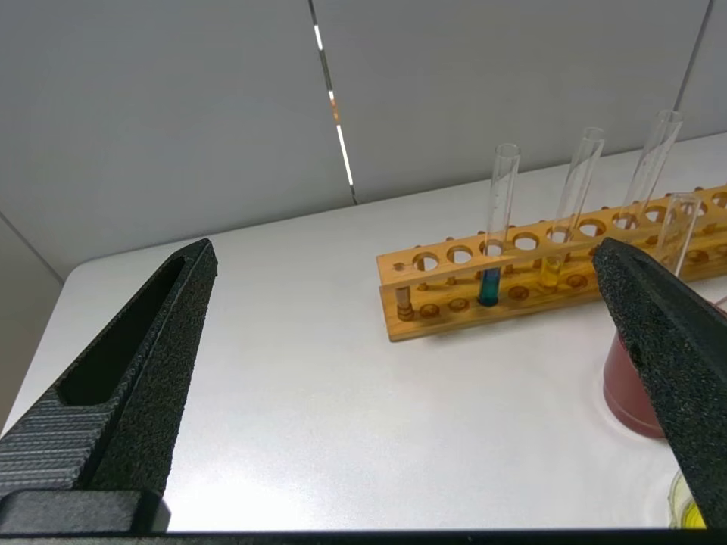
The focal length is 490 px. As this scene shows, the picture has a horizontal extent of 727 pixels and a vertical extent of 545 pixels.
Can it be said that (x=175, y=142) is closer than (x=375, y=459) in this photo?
No

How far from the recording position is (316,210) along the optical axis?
643 mm

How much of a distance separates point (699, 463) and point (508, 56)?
518mm

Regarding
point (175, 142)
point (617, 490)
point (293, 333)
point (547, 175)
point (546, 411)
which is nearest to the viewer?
point (617, 490)

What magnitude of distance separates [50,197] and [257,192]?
242 millimetres

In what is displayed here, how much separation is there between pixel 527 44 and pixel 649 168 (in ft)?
0.72

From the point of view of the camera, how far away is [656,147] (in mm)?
356

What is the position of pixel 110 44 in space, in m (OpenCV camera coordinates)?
(-0.244, -0.221, 0.469)

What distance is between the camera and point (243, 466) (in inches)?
16.59

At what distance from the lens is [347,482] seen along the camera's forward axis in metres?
0.40

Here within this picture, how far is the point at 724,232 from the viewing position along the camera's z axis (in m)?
0.48

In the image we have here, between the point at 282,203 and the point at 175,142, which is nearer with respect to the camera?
the point at 175,142

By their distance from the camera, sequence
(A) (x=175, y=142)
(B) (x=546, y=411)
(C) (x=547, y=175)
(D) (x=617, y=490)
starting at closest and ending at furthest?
(D) (x=617, y=490)
(B) (x=546, y=411)
(A) (x=175, y=142)
(C) (x=547, y=175)

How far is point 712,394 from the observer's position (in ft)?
0.26

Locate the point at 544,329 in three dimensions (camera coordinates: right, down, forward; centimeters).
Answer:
(17.2, 5.4, 46.0)

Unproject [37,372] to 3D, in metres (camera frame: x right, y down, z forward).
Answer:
(-0.358, 0.109, 0.537)

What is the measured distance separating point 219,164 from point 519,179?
1.216ft

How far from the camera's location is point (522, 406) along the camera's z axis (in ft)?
1.35

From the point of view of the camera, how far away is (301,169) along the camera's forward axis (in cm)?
59.7

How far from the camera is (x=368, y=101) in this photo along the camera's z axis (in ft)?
1.78

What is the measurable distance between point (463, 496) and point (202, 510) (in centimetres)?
21.2

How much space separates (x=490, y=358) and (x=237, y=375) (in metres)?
0.25

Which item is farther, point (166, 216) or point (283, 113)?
point (166, 216)
